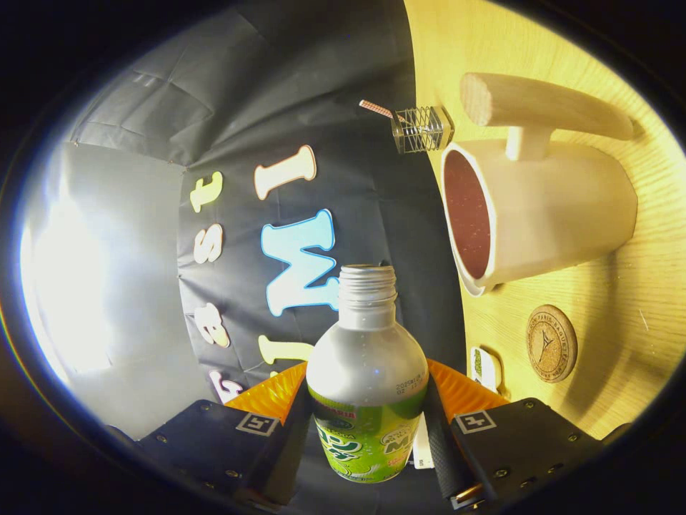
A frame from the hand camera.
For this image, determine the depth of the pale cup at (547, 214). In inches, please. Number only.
2.4
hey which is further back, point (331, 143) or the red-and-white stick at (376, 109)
point (331, 143)
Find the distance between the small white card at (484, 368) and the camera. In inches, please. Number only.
10.5
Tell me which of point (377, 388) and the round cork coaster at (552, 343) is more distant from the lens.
round cork coaster at (552, 343)
